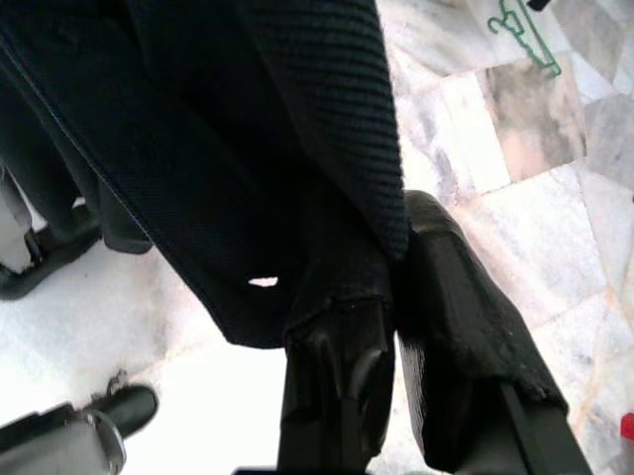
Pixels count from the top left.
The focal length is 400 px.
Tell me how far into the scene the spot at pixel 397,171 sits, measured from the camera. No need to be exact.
About 0.06 m
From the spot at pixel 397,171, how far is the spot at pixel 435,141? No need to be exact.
About 0.90 m
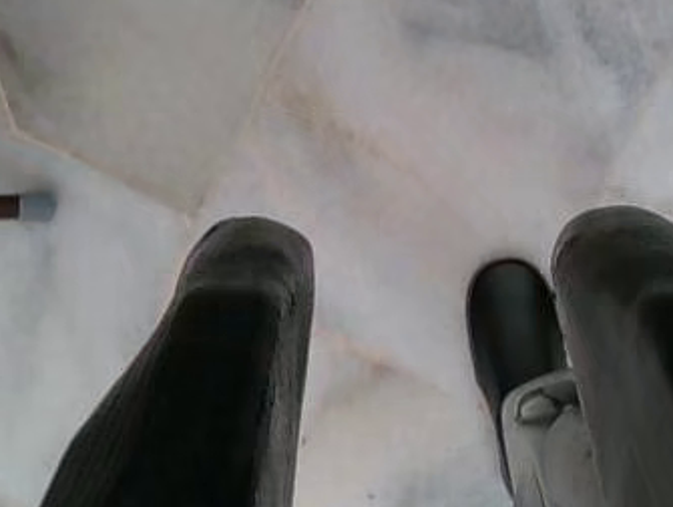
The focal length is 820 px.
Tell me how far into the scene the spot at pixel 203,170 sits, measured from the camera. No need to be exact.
About 0.63 m
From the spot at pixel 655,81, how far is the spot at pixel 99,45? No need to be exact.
About 0.43 m
